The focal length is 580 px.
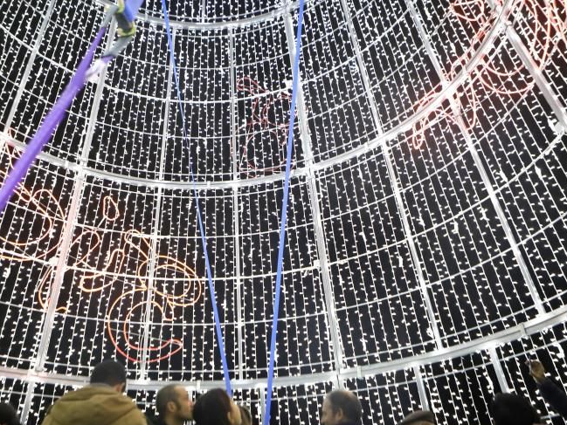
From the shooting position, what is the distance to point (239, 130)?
630 inches

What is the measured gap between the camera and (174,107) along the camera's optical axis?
52.6ft

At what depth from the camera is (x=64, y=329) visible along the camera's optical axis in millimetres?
13287

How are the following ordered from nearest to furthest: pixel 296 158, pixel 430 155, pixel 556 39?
pixel 556 39 < pixel 430 155 < pixel 296 158

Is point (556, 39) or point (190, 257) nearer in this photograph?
point (556, 39)

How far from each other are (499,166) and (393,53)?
4113mm

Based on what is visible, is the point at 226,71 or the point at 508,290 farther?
the point at 226,71

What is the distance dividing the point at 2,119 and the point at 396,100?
9211 mm

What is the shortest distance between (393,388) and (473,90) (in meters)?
6.42

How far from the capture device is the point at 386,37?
46.5ft

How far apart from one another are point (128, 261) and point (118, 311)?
1263mm

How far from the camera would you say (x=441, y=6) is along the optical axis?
514 inches

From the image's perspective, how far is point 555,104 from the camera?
10627mm

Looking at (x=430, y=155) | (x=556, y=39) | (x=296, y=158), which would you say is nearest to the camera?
(x=556, y=39)

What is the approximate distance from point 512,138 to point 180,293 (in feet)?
27.6

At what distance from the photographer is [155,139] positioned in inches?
613

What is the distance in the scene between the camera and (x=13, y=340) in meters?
12.6

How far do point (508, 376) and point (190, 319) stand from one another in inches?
287

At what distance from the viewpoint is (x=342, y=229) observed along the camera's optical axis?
14.0 metres

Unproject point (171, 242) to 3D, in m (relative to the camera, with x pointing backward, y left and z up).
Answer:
(-14.97, 2.92, -0.77)

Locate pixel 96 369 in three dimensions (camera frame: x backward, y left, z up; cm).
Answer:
(-441, 144, -121)

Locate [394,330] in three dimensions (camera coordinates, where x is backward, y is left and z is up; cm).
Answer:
(-1256, -234, -249)
